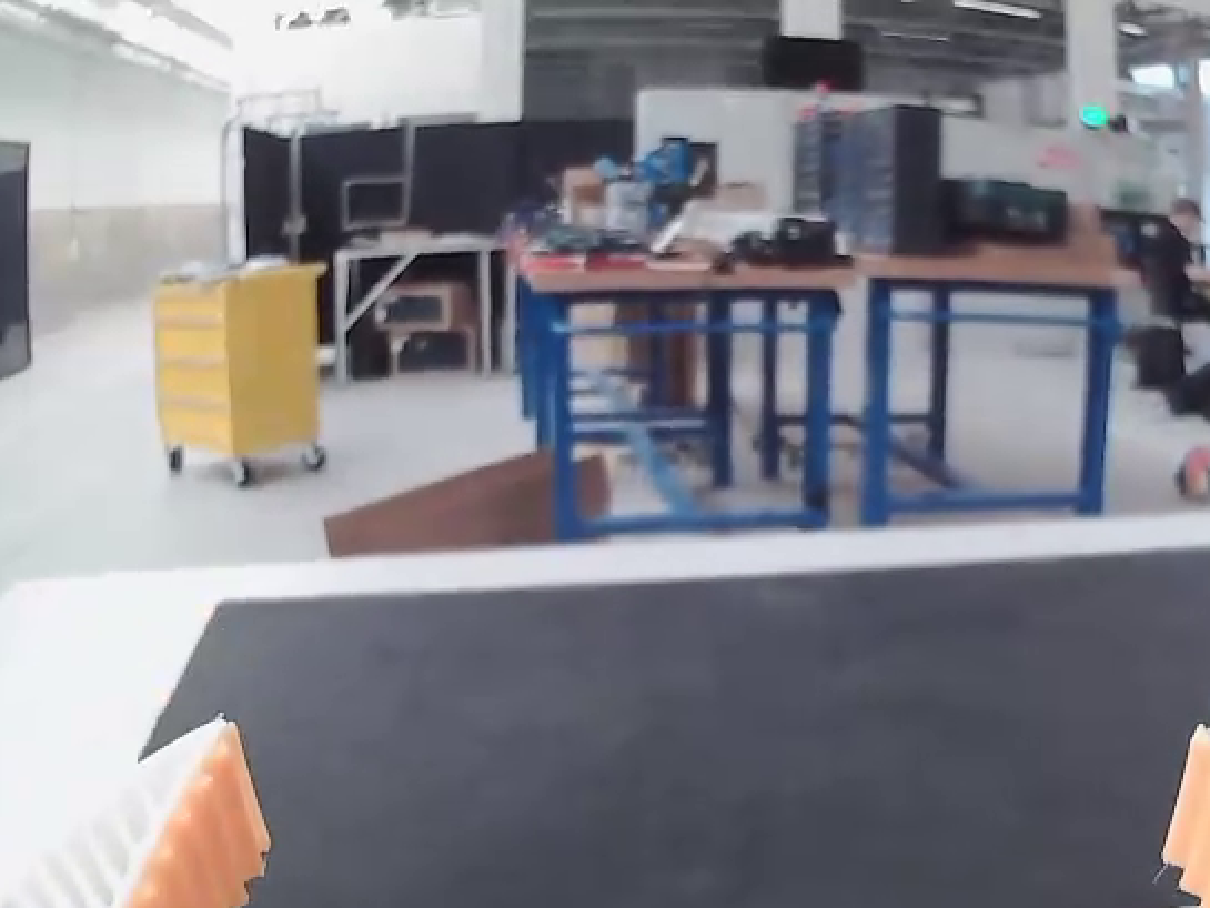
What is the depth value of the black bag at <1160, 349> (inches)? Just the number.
284.7
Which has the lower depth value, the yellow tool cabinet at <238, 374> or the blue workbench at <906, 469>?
blue workbench
